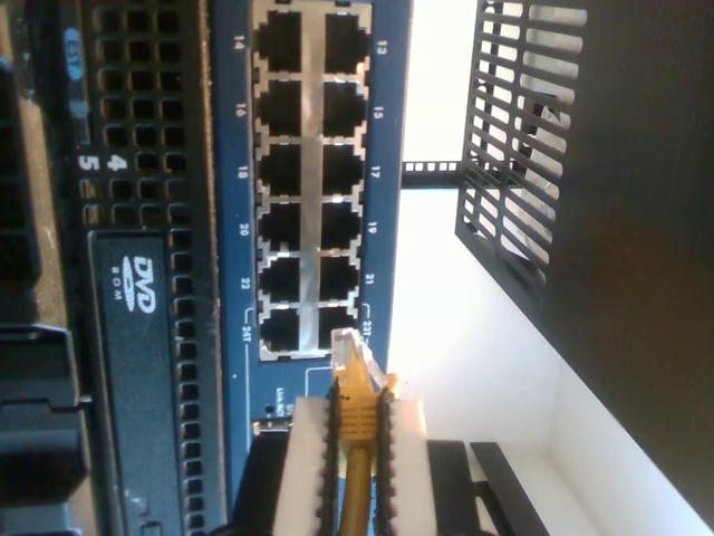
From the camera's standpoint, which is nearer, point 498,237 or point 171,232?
point 171,232

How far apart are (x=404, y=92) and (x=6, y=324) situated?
4.01 inches

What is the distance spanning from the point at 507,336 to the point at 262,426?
9.934 feet

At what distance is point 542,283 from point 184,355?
0.333 meters

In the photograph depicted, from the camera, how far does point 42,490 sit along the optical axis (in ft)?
0.543

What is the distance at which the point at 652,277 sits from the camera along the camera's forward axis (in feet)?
1.077

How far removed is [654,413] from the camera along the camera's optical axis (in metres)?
0.330

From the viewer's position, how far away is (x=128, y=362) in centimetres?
16.1

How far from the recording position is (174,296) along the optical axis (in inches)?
6.18

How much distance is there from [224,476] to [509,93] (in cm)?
40.4

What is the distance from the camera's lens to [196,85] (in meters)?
0.142

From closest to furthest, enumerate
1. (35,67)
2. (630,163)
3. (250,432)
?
(35,67)
(250,432)
(630,163)

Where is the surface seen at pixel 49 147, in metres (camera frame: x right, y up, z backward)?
(-0.065, 0.024, -0.140)

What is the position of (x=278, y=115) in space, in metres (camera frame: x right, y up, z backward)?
(-0.020, 0.034, -0.156)

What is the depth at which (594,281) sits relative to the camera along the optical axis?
0.384 m

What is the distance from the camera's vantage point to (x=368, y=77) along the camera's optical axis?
15.6 centimetres

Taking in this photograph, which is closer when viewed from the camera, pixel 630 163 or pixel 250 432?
pixel 250 432

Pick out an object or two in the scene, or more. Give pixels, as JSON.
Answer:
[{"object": "cable", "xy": [357, 419]}]
